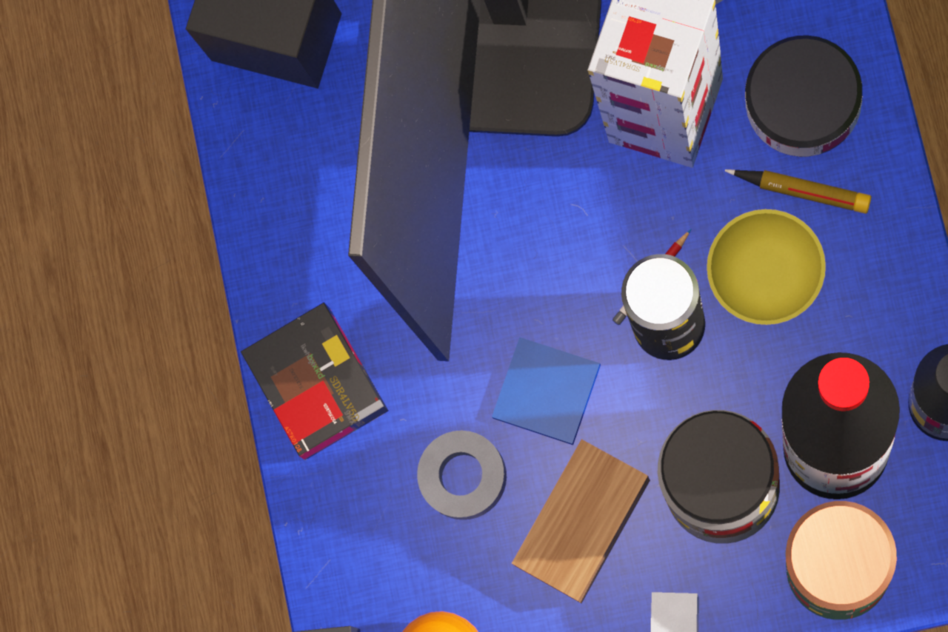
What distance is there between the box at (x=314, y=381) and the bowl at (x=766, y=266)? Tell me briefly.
Close to 0.34 m.
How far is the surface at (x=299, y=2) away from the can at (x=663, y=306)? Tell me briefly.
Straight line: 0.36 m.
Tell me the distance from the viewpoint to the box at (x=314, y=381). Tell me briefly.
1.84 m.
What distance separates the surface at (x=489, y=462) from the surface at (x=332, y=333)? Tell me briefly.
Around 0.15 m.
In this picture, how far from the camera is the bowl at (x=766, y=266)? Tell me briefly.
Roughly 1.83 m from the viewpoint.
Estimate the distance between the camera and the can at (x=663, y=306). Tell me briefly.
1.70 m.
